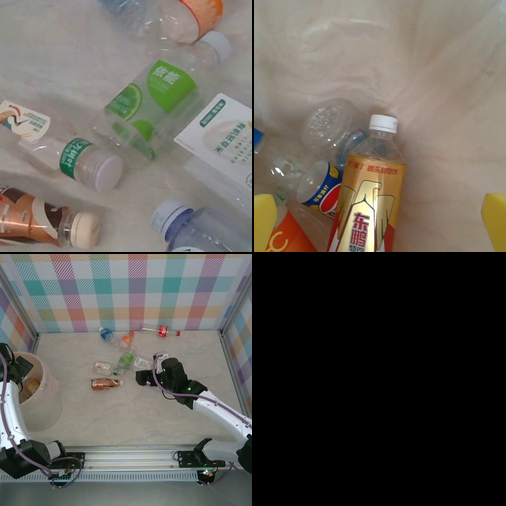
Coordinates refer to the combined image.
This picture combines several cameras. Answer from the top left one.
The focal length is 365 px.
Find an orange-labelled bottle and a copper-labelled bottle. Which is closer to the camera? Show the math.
Orange-labelled bottle: at (199, 3), depth ≈ 38.3 cm
Copper-labelled bottle: at (5, 214), depth ≈ 33.0 cm
Depths: 33.0 < 38.3
Answer: copper-labelled bottle
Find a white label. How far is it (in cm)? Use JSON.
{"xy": [250, 152], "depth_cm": 28.0}
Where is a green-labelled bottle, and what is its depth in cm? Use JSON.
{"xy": [152, 96], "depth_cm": 33.3}
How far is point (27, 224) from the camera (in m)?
0.328
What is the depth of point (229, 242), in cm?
25.6
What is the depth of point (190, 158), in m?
0.302
